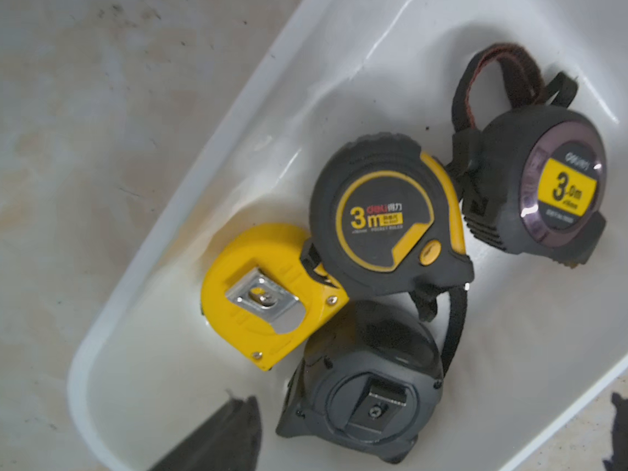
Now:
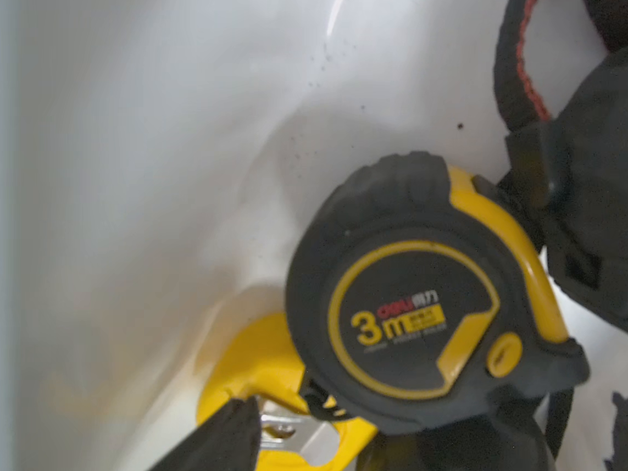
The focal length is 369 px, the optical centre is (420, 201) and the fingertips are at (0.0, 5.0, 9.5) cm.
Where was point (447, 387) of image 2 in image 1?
[394, 266]
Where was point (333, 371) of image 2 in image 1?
[330, 242]
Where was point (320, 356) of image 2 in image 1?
[325, 230]
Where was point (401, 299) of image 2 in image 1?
[382, 204]
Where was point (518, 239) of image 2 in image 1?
[449, 187]
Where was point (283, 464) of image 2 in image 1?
[256, 331]
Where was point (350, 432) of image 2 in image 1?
[312, 311]
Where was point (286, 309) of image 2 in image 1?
[311, 197]
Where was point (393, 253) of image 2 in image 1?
[384, 176]
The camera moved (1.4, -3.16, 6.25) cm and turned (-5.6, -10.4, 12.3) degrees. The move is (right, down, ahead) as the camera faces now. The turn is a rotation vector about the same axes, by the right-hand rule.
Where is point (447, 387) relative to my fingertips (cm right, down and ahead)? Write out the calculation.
Same point in image 1: (394, 266)
Lens distortion: small
Corrected for the turn = (394, 266) rotated by (5.6, 10.4, -12.3) degrees = (471, 227)
Parallax in y = 227 - 387 = -160 px
Pixels from centre = 227 - 201 = 26 px
Depth = (focal length · move down - pixels from centre · move ahead) / parallax = (369 · (-3.16) - 26 · 6.25) / (-160) = (-1166.04 - 162.5) / (-160) = -1328.54 / (-160) = 8.3 cm
Right of the camera ≈ 0.6 cm
Down from the camera ≈ 3.9 cm
Offset = (right, down, depth) - fingertips = (0.6, 3.9, 8.3) - (0.0, 5.0, 9.5) = (0.6, -1.1, -1.2) cm
Between the fingers? maybe
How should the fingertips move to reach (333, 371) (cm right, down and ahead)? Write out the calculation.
Same point in image 1: (330, 242)
Lens distortion: small
Corrected for the turn = (330, 242) rotated by (5.6, 10.4, -12.3) degrees = (405, 216)
Parallax in y = 216 - 371 = -155 px
Pixels from centre = 216 - 201 = 15 px
Depth = (focal length · move down - pixels from centre · move ahead) / parallax = (369 · (-3.16) - 15 · 6.25) / (-155) = (-1166.04 - 93.75) / (-155) = -1259.79 / (-155) = 8.1 cm
Right of the camera ≈ -1.9 cm
Down from the camera ≈ 3.5 cm
Offset = (right, down, depth) - fingertips = (-1.9, 3.5, 8.1) - (0.0, 5.0, 9.5) = (-1.9, -1.5, -1.4) cm
Between the fingers? no
